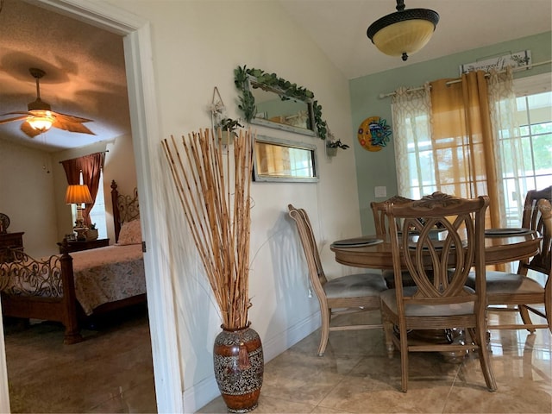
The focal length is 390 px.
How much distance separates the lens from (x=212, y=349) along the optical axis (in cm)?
218

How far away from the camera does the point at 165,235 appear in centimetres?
195

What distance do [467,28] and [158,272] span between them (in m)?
3.21

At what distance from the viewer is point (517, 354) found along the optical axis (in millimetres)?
2352

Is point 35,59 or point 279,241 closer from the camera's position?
point 279,241

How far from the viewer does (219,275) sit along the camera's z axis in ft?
6.44

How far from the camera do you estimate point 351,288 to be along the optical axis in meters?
2.54

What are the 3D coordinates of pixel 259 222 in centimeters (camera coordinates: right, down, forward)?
(-11, 10, 261)

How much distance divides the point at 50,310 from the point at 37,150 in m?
4.51

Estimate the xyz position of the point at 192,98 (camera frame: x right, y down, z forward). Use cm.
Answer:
(-47, -61, 219)

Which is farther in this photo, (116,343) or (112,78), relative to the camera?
(112,78)

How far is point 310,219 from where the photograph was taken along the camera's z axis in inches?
128

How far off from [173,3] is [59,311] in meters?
2.76

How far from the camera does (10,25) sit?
2.85 metres

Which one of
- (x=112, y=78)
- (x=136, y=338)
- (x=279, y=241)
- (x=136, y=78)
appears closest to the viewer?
(x=136, y=78)

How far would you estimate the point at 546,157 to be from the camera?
336cm

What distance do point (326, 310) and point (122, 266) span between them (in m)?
2.17

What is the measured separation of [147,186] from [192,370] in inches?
39.1

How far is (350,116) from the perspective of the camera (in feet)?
13.7

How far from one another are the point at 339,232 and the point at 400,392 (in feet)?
6.08

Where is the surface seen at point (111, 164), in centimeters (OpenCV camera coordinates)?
(-261, -68, 620)

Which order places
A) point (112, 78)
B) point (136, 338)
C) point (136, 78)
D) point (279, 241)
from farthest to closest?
point (112, 78) → point (136, 338) → point (279, 241) → point (136, 78)

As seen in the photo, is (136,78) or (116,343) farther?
(116,343)
